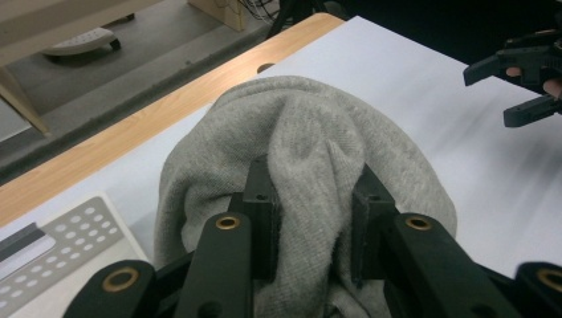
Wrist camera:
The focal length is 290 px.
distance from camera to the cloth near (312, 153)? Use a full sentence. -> Measured from the camera, the cloth near (312, 153) is 9.3 cm away.
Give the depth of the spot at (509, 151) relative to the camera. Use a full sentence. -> The range from the camera to the spot at (509, 151) is 41.0 cm.
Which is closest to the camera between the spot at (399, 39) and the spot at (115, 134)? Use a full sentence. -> Between the spot at (399, 39) and the spot at (115, 134), the one more in the foreground is the spot at (115, 134).
